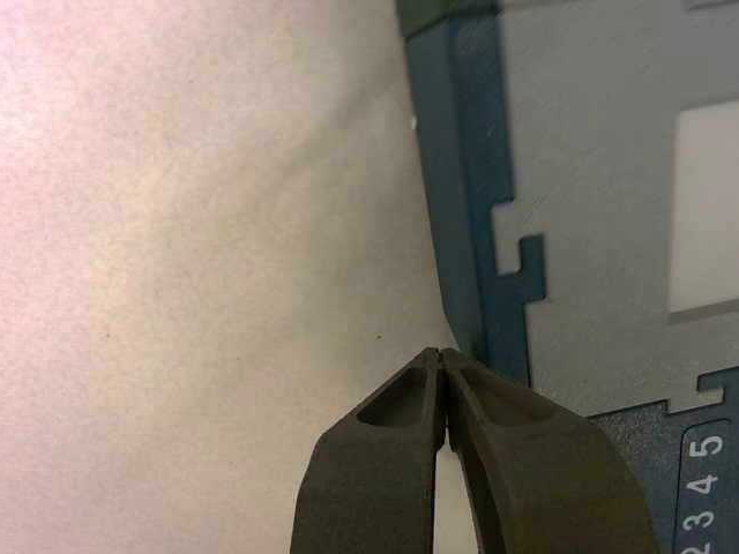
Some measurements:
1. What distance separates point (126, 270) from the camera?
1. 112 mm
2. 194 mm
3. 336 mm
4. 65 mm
2.
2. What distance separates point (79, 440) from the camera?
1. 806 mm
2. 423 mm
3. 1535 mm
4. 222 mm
4.
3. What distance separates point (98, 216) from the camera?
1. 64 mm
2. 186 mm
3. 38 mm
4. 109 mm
2.
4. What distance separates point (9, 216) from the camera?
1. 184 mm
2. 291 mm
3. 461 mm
1.
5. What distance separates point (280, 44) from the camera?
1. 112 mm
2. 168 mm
2.
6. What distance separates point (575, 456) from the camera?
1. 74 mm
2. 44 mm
1.
